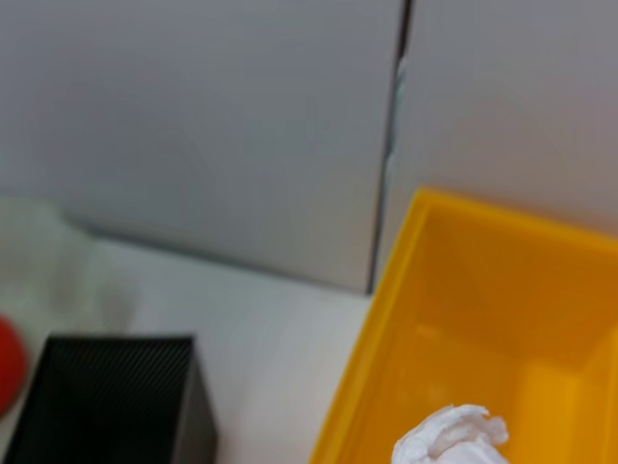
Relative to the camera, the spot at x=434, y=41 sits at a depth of 27.9 cm.
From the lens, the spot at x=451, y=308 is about 38.4 cm away.
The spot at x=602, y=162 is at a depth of 29.9 cm.
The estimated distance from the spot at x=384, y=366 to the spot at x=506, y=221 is 10.4 cm.
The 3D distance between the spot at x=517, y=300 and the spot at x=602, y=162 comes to 9.8 cm.
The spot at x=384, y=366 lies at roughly 33.0 cm from the camera.
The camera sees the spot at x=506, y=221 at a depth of 32.6 cm.
